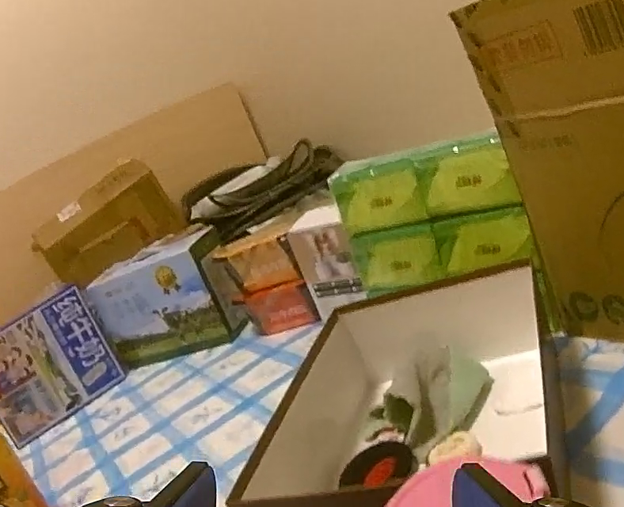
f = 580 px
From the camera's viewpoint, the closer of point (219, 323) and point (230, 459) is point (230, 459).
Between point (211, 29) and point (454, 375), the one more in the foreground is point (454, 375).
From where the picture was taken, point (231, 231) is about 1.654 meters away.
Between point (285, 271) and point (581, 300), the one that lies farther from the camera is point (285, 271).
The distance of point (211, 29) from point (219, 323) is about 1.415 meters.
